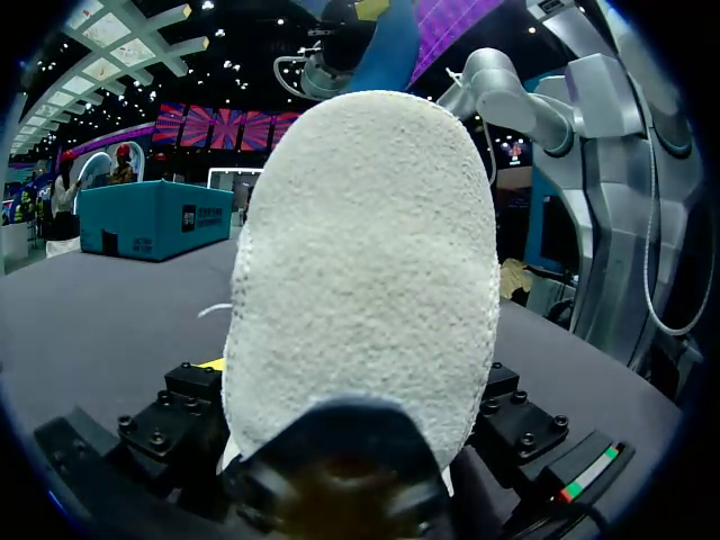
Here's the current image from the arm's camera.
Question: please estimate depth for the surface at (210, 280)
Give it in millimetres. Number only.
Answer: 284

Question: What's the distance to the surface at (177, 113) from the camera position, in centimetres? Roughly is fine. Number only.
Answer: 360

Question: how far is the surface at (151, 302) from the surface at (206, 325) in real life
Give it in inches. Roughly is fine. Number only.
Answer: 4

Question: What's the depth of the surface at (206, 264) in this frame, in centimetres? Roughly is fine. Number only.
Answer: 35

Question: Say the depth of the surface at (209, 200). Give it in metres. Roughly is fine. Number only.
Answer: 0.48

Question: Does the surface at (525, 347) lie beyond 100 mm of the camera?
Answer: yes

